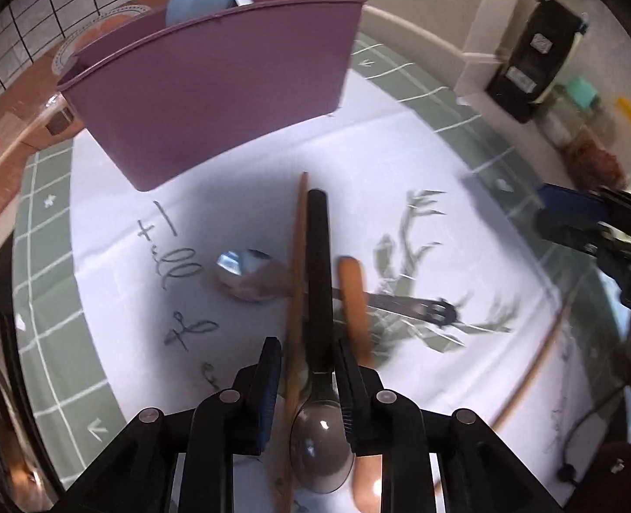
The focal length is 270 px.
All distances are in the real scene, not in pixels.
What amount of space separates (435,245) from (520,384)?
115 millimetres

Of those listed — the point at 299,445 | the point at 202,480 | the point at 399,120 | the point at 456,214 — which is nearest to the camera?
the point at 202,480

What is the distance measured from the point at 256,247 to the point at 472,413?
0.131 meters

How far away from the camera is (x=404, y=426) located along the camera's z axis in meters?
0.060

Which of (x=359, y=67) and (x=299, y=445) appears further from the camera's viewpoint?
(x=359, y=67)

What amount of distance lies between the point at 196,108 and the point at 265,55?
0.167 feet

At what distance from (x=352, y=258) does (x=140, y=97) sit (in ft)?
0.484

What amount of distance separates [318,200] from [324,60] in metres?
0.101

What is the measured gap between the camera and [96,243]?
13.9 centimetres

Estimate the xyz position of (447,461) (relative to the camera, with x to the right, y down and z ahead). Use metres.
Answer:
(0.039, 0.058, 0.053)

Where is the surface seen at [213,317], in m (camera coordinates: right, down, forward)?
(-0.054, 0.032, 0.132)

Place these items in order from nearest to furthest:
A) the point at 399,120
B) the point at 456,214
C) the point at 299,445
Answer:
the point at 299,445, the point at 456,214, the point at 399,120

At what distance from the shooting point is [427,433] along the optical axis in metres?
0.063

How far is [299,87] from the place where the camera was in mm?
159

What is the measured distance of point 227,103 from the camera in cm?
13.9

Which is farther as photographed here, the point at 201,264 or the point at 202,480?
the point at 201,264

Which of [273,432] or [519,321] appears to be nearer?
[273,432]

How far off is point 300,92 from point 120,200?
150 mm

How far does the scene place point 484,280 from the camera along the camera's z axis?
15.1 centimetres

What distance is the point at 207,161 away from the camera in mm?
171

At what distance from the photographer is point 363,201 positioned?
0.545 feet

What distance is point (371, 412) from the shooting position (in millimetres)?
70

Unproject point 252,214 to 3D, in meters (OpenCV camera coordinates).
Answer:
(-0.037, -0.026, 0.157)
